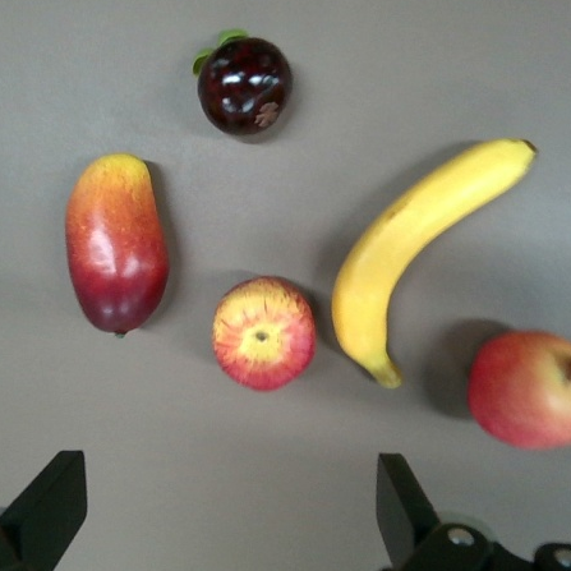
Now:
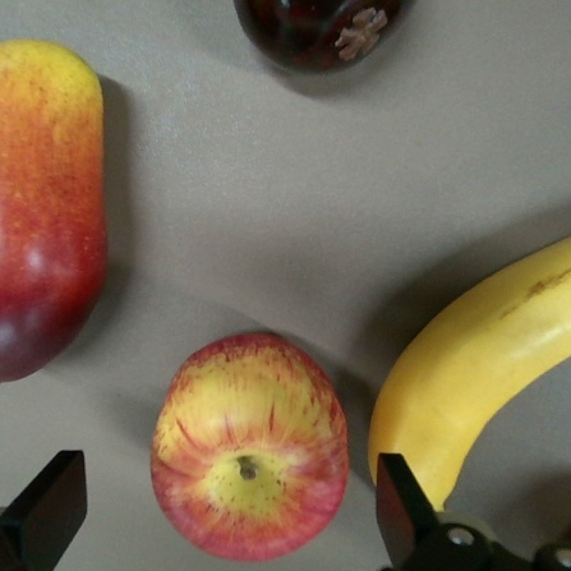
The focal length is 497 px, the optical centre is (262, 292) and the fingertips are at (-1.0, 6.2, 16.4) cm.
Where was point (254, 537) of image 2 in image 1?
[272, 371]
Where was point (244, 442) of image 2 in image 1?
[255, 321]
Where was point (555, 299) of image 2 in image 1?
[402, 219]
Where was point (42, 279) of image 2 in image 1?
[140, 268]
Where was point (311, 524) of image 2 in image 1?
[298, 358]
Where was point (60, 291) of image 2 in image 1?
[150, 273]
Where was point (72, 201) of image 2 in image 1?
[147, 227]
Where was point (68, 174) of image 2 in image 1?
[142, 214]
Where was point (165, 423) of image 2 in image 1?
[215, 324]
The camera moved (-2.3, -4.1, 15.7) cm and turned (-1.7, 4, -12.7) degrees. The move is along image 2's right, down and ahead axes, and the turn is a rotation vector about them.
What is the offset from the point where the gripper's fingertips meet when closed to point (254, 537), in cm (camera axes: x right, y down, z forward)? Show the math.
Match in image 1: (272, 371)
Lens distortion: small
With the camera's turn undone = (272, 371) rotated by (1.7, -4, 12.7) degrees = (222, 353)
Disparity in y = 353 - 537 = -184 px
Pixels from centre = 353 - 292 = 61 px
Depth = (focal length * move down - pixels from centre * move ahead) / disparity = (497 * (-4.1) - 61 * 15.7) / (-184) = (-2037.7 - 957.7) / (-184) = -2995.4 / (-184) = 16.3 cm
Right of the camera = (x - centre x) * depth / focal length = (254 - 262) * 16.3 / 497 = -0.3 cm
Down from the camera = (y - centre y) * depth / focal length = (537 - 292) * 16.3 / 497 = 8.0 cm
From the fingertips = (right, down, depth) - fingertips = (-0.3, 8.0, 16.3) - (-1.0, 6.2, 16.4) = (0.7, 1.8, -0.1) cm
Between the fingers? no
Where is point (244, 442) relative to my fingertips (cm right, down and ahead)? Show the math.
Match in image 1: (255, 321)
Lens distortion: small
With the camera's turn undone = (255, 321) rotated by (1.7, -4, 12.7) degrees = (216, 300)
Disparity in y = 300 - 442 = -142 px
Pixels from centre = 300 - 292 = 8 px
Depth = (focal length * move down - pixels from centre * move ahead) / disparity = (497 * (-4.1) - 8 * 15.7) / (-142) = (-2037.7 - 125.6) / (-142) = -2163.3 / (-142) = 15.2 cm
Right of the camera = (x - centre x) * depth / focal length = (244 - 262) * 15.2 / 497 = -0.6 cm
Down from the camera = (y - centre y) * depth / focal length = (442 - 292) * 15.2 / 497 = 4.6 cm
From the fingertips = (right, down, depth) - fingertips = (-0.6, 4.6, 15.2) - (-1.0, 6.2, 16.4) = (0.4, -1.6, -1.2) cm
Between the fingers? maybe
